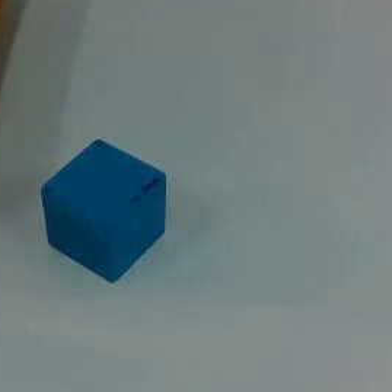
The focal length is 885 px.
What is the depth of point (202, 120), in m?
0.580
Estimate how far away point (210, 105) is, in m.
0.589
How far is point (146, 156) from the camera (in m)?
0.562
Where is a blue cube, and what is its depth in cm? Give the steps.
Location: (105, 209)
Edge pixels: (61, 251), (148, 164)
Size in pixels = sqrt((148 - 61)**2 + (251 - 164)**2) = 123 px
Actual size ~ 7.1 cm
Depth = focal length * actual size / size in pixels = 885 * 7.1 / 123 = 51.1 cm
